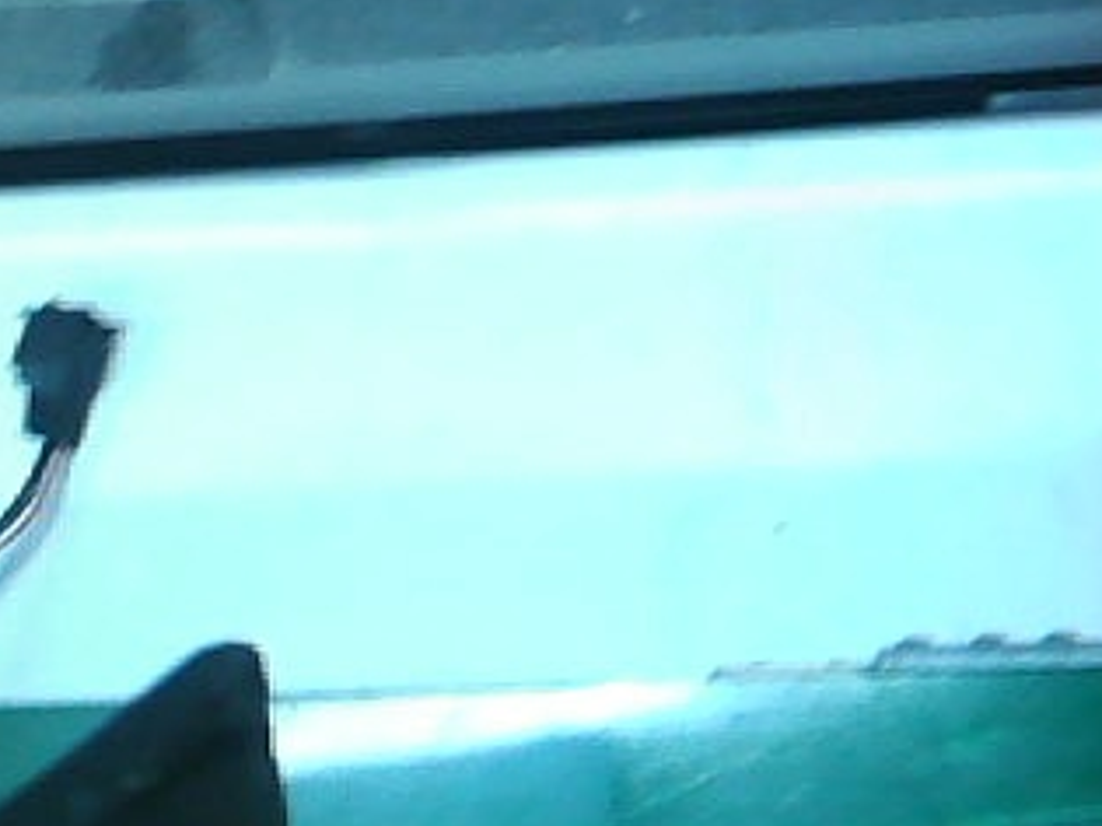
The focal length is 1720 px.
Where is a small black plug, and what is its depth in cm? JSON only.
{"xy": [68, 344], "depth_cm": 46.3}
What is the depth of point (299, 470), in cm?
44.7
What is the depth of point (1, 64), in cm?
43.7
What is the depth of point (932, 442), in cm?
42.2
